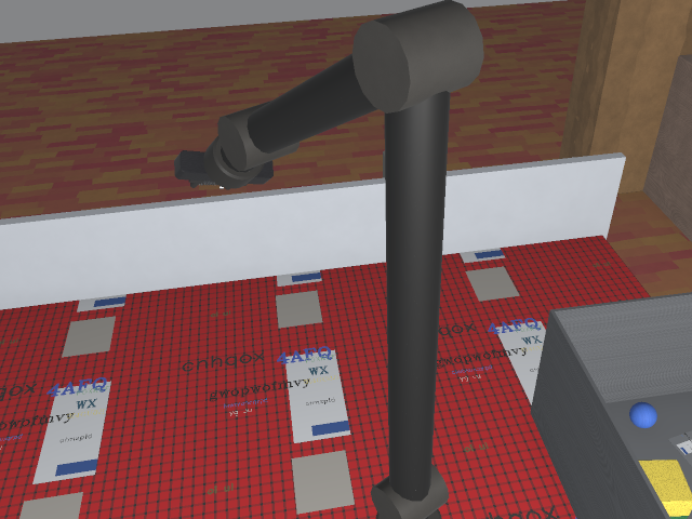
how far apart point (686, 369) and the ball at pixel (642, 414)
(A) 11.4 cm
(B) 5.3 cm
(A) 11.4 cm
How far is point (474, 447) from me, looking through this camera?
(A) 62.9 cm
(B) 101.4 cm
(B) 101.4 cm
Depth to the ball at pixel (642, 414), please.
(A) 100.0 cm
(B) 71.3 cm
(A) 100.0 cm
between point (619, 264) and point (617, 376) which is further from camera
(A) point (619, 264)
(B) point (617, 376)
(A) point (619, 264)
